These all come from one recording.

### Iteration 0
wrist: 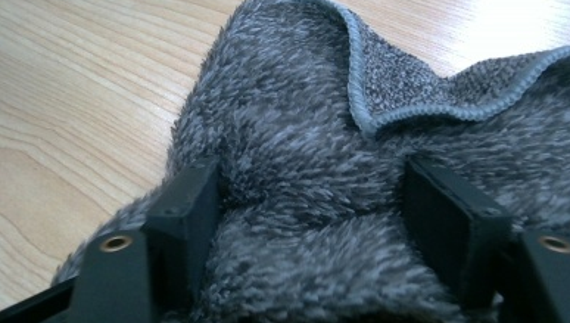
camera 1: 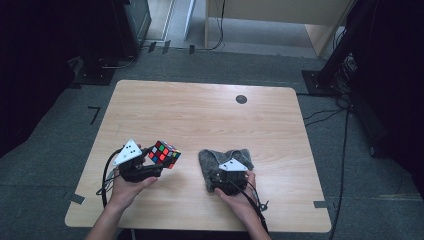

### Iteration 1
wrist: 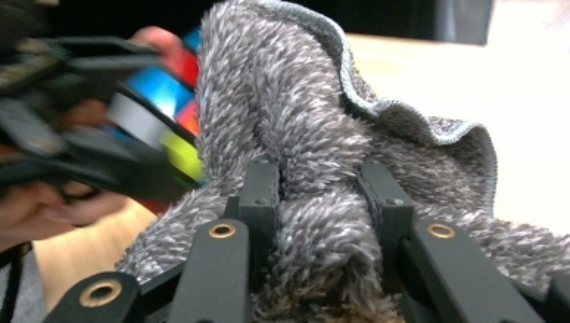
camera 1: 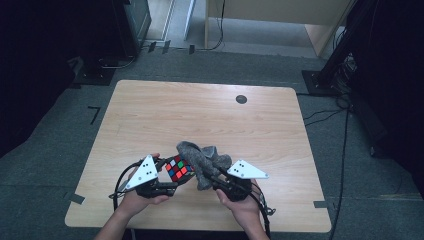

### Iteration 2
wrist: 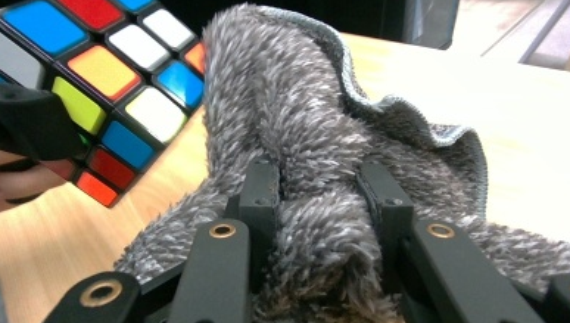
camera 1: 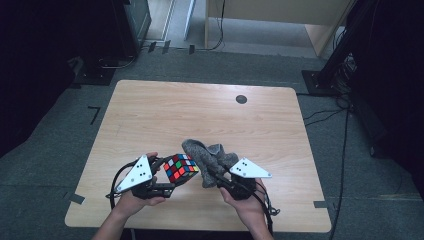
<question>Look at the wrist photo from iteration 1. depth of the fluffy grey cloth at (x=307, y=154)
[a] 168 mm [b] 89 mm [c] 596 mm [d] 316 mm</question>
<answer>[b] 89 mm</answer>
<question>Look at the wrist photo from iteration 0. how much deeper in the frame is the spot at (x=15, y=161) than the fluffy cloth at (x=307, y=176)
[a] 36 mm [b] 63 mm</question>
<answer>[a] 36 mm</answer>
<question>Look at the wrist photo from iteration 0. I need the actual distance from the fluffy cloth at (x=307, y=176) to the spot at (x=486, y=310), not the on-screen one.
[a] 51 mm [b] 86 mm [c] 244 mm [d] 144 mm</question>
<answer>[a] 51 mm</answer>
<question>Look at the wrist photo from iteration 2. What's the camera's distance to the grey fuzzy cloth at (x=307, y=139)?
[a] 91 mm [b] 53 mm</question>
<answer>[a] 91 mm</answer>
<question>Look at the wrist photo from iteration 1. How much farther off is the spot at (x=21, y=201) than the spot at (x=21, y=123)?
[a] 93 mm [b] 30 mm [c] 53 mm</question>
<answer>[c] 53 mm</answer>
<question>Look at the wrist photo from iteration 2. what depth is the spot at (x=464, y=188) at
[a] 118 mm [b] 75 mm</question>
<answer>[a] 118 mm</answer>
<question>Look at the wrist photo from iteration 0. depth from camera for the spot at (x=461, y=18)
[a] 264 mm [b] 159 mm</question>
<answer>[b] 159 mm</answer>
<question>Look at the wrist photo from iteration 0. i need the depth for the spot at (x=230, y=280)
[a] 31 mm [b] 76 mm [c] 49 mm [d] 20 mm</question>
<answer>[b] 76 mm</answer>
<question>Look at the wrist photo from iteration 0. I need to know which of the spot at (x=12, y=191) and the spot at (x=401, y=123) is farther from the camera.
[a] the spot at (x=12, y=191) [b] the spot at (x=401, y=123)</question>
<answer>[a] the spot at (x=12, y=191)</answer>
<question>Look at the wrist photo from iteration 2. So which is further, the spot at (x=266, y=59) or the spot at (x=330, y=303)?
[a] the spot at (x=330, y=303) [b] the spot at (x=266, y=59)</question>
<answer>[b] the spot at (x=266, y=59)</answer>
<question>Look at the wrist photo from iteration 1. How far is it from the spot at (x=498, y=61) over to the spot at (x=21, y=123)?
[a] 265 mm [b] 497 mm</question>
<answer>[b] 497 mm</answer>
